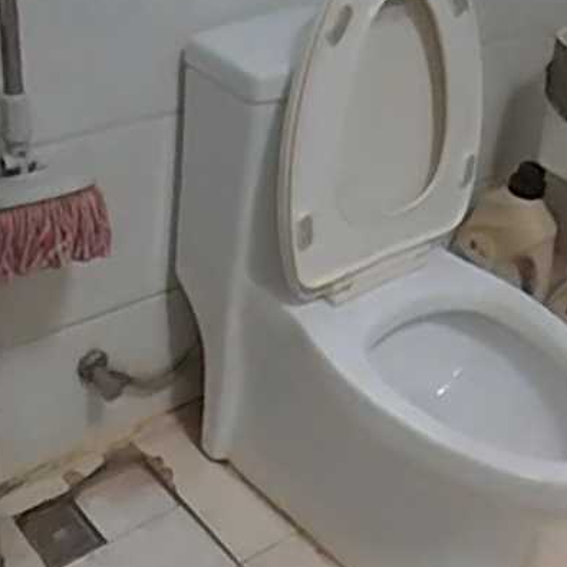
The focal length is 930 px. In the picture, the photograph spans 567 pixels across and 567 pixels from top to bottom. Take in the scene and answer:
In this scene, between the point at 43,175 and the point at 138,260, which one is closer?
the point at 43,175

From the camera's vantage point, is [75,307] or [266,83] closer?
[266,83]

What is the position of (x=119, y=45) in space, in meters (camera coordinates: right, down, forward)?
(-0.194, -0.281, 1.133)

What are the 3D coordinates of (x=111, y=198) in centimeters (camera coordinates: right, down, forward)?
(-22.0, -10.7, 120.7)

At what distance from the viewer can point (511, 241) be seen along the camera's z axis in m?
1.60

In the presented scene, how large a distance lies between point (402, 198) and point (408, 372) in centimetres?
23.8

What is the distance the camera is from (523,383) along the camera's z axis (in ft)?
4.46

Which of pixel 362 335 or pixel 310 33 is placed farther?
pixel 362 335

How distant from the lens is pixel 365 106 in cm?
110.4

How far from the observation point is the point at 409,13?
108.7 centimetres

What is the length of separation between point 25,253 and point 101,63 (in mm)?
244

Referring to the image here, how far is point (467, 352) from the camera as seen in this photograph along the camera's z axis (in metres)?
1.32

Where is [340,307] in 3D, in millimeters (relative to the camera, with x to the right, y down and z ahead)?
(74, 32, 1198)

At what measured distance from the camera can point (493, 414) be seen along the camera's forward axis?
4.373ft

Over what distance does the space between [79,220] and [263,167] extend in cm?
26.1

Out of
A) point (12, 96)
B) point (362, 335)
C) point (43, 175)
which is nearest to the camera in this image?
point (12, 96)

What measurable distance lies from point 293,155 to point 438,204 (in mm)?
268

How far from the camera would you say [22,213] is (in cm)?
111.7

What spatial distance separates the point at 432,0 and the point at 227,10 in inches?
11.48

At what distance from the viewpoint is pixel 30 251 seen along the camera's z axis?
115.6 centimetres

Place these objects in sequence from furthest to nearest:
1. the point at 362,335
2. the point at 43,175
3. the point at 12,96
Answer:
the point at 362,335 → the point at 43,175 → the point at 12,96

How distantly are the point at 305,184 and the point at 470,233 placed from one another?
601mm

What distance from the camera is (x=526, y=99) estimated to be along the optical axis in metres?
1.54
